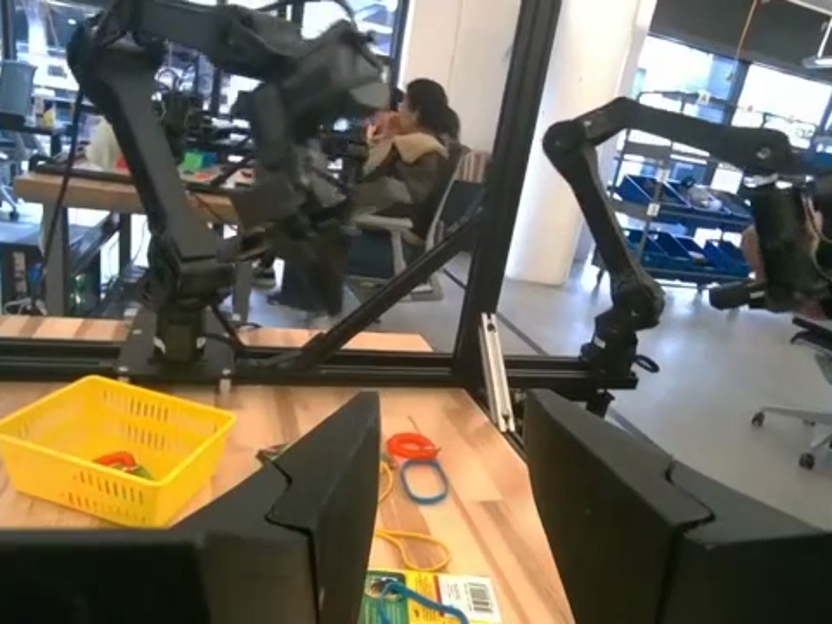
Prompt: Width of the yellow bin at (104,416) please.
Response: It's about 16.4 centimeters across.

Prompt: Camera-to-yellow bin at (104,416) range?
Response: Its depth is about 51.4 centimeters.

